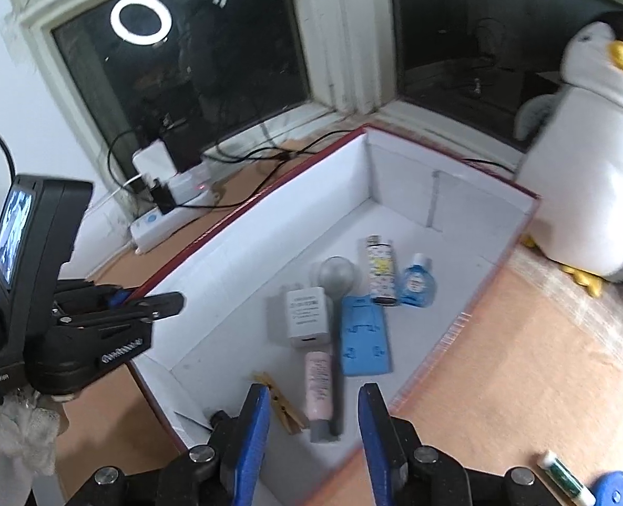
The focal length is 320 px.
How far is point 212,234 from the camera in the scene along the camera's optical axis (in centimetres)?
25.2

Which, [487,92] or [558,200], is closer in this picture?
[558,200]

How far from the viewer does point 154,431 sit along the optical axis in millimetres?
241

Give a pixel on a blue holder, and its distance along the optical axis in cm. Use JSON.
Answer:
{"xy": [365, 336], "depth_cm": 26.7}

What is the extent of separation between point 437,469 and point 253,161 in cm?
50.2

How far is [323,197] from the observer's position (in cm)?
33.0

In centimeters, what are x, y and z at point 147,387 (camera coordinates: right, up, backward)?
(-10.2, -7.9, -16.8)

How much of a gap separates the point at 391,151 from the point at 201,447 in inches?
12.48

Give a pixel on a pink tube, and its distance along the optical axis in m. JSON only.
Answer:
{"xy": [320, 381], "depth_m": 0.235}

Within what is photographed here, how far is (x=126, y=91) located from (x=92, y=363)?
0.391m

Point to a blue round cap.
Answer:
[612,496]

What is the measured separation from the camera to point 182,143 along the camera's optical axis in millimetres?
392

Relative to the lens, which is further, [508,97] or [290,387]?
[508,97]

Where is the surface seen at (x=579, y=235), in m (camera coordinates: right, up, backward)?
(0.268, 0.032, -0.245)

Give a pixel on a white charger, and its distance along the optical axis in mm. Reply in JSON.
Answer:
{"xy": [307, 315], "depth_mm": 272}

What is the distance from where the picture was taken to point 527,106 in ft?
0.940

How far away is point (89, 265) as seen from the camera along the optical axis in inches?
15.49

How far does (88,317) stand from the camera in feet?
0.521

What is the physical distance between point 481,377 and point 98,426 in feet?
1.231

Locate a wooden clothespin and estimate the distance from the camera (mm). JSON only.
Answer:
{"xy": [283, 407], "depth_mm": 235}

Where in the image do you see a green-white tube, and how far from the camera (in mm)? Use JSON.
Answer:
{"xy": [564, 481], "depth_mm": 145}

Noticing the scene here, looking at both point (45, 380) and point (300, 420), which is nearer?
point (45, 380)

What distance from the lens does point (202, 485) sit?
61 mm
